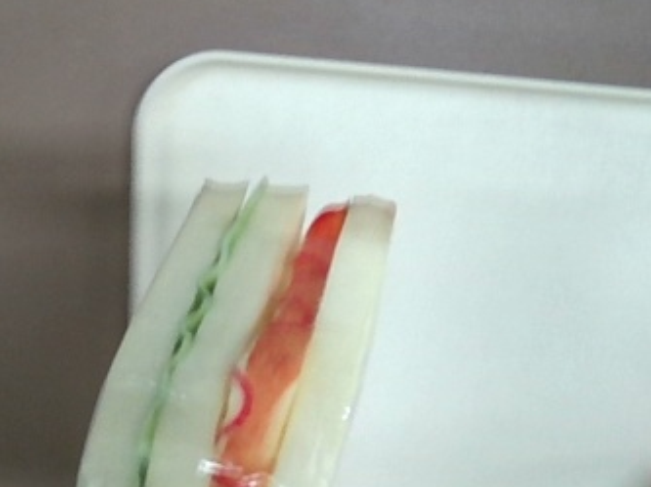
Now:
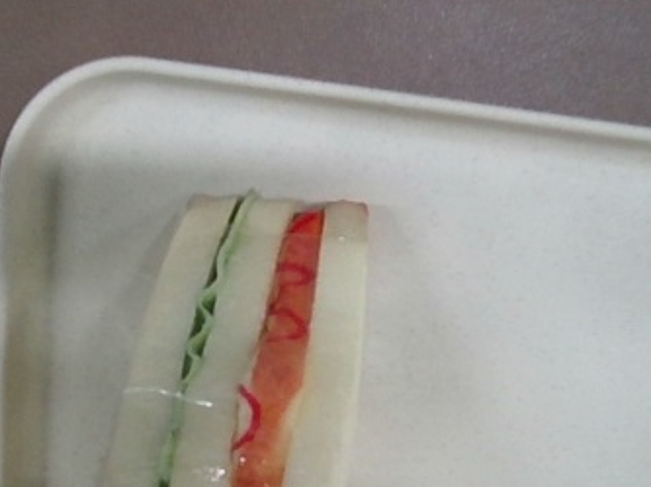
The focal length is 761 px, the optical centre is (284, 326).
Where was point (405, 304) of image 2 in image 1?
[384, 196]
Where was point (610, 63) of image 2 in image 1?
[498, 42]
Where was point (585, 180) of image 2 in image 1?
[487, 114]
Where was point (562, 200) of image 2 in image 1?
[474, 126]
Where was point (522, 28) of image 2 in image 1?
[446, 23]
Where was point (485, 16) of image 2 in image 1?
[423, 17]
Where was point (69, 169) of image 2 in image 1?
[174, 123]
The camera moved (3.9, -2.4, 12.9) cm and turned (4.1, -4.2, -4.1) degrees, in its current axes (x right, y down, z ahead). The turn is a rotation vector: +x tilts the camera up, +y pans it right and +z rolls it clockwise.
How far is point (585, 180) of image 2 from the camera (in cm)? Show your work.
Same point in image 1: (487, 114)
Lens distortion: small
Corrected for the turn = (487, 114) rotated by (-4.1, 4.2, 4.1) degrees = (557, 184)
Parallax in x = 557 - 585 = -28 px
Pixels from centre = 557 - 284 = 273 px
Depth = (focal length * move right - pixels from centre * move ahead) / parallax = (761 * 3.9 - 273 * 12.9) / (-28) = (2967.9 - 3521.7) / (-28) = -553.8 / (-28) = 19.8 cm
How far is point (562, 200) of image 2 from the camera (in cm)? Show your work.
Same point in image 1: (474, 126)
Lens distortion: small
Corrected for the turn = (474, 126) rotated by (-4.1, 4.2, 4.1) degrees = (543, 196)
Parallax in x = 543 - 562 = -19 px
Pixels from centre = 543 - 284 = 259 px
Depth = (focal length * move right - pixels from centre * move ahead) / parallax = (761 * 3.9 - 259 * 12.9) / (-19) = (2967.9 - 3341.1) / (-19) = -373.2 / (-19) = 19.6 cm
